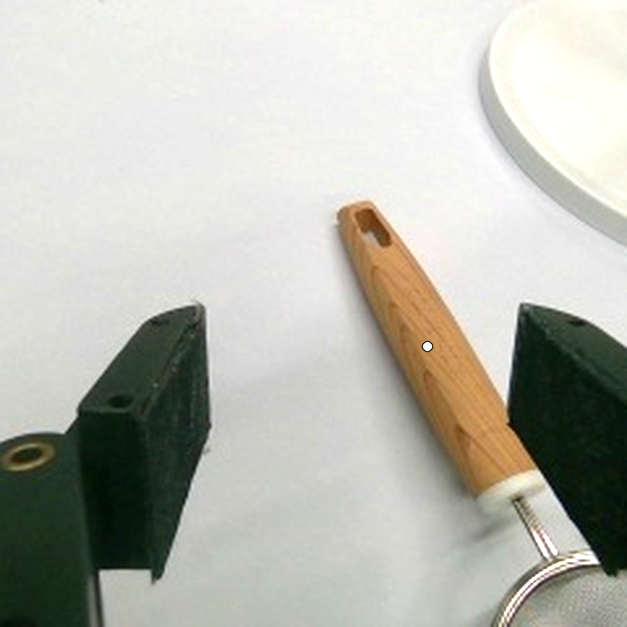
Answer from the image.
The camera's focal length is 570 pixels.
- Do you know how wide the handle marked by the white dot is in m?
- around 0.022 m
